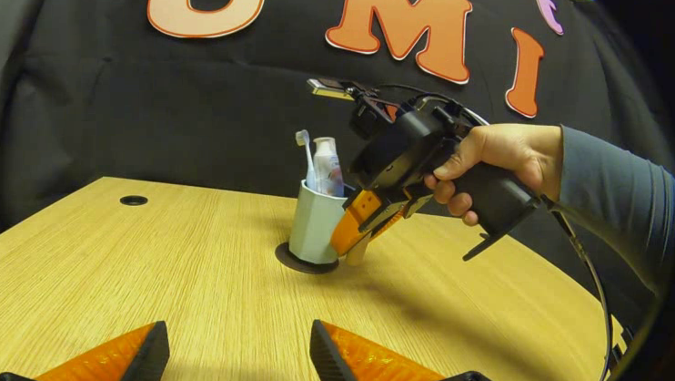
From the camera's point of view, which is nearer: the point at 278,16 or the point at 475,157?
the point at 475,157

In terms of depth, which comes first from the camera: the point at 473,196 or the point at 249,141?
the point at 473,196

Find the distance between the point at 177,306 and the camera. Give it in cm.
around 24.9 centimetres

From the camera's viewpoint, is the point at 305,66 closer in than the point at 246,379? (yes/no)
no

